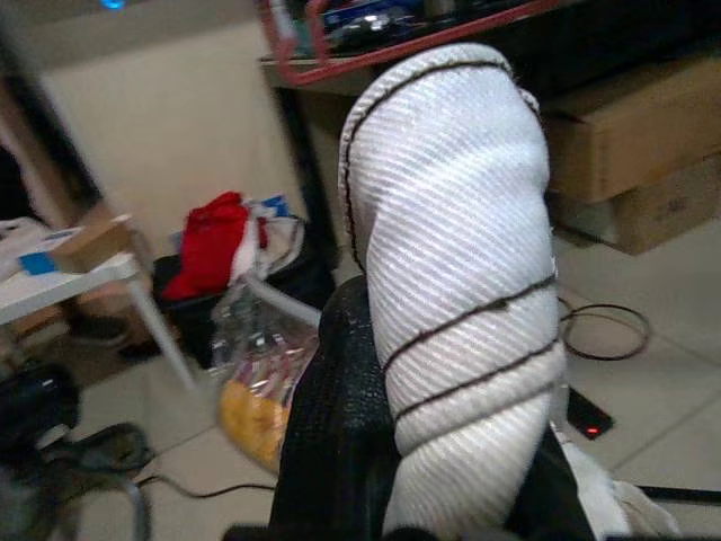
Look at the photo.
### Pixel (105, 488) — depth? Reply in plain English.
Its depth is about 40.0 inches.

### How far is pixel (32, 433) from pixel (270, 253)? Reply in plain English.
About 25.8 inches, straight-line.

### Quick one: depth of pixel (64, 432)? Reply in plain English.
Approximately 34.9 inches.

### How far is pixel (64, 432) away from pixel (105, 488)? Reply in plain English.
It comes to 8.4 inches.

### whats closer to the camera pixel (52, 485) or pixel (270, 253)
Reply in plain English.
Closer: pixel (52, 485)

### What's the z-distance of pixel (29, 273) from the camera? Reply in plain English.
The camera is 41.8 inches from pixel (29, 273).

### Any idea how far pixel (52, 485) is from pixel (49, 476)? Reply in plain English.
Roughly 1.2 inches in a straight line.

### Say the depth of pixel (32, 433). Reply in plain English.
Around 33.7 inches.

